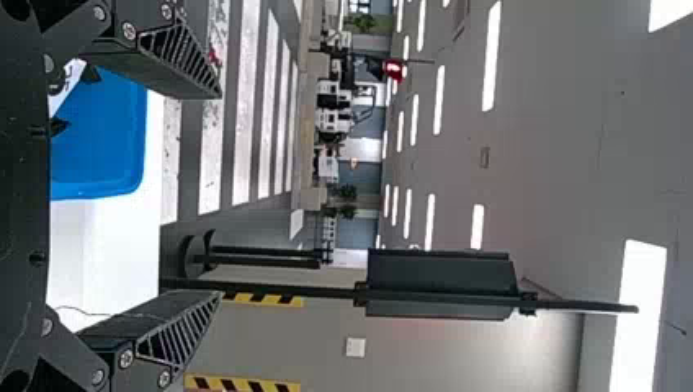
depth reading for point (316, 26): 6.9 meters.
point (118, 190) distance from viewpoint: 0.3 meters.
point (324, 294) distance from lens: 1.6 meters.
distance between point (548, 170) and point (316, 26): 5.5 meters.
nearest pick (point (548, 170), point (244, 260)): Point (244, 260).
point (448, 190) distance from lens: 5.7 meters.
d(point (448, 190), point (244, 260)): 4.1 meters.
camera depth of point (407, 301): 1.6 meters.
